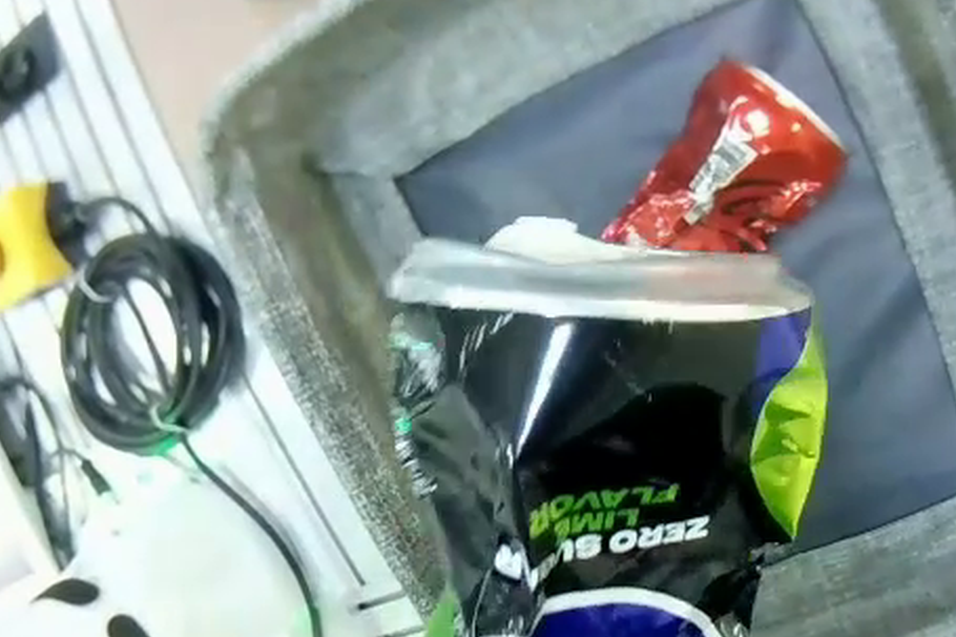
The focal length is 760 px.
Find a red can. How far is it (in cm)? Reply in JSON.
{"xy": [749, 165], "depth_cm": 20.5}
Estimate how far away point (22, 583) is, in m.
0.521
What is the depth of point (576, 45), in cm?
24.3
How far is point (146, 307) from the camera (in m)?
0.466
